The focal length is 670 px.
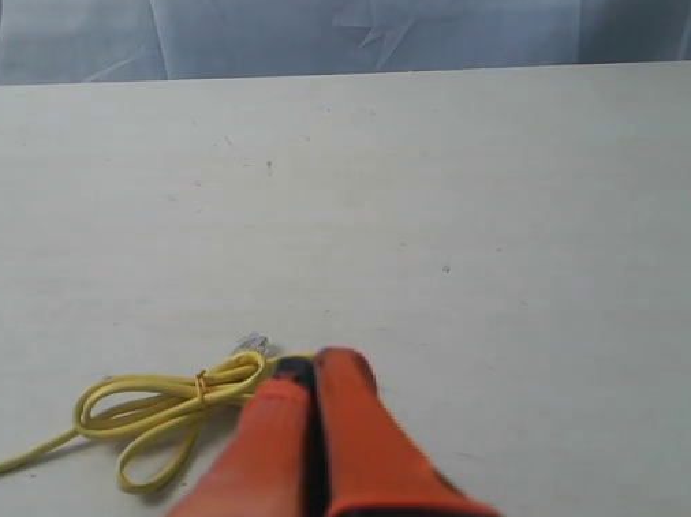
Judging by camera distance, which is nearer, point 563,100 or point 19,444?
point 19,444

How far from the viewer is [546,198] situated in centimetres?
47.5

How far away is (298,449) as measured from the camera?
0.087 m

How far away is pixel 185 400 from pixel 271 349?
2.36 inches

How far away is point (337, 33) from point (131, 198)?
378 mm

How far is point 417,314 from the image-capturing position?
384 mm

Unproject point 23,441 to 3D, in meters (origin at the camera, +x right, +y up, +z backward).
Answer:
(-0.153, -0.087, -0.320)

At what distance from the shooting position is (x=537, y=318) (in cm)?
37.8

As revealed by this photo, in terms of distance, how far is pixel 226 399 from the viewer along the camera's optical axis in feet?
1.038

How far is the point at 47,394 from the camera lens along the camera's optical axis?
13.51 inches

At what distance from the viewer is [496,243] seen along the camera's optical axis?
43.5cm

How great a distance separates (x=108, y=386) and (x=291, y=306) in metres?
0.115

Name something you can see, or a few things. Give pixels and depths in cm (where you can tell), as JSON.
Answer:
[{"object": "table", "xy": [529, 227], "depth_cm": 44.7}, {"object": "small clear plug", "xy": [251, 343]}, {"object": "yellow cable", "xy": [167, 405]}]

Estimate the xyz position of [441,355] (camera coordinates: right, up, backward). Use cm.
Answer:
(5.0, -5.1, -35.9)

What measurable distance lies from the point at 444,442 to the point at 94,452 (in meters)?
0.162

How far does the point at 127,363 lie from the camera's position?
0.359 metres

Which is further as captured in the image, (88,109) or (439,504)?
(88,109)
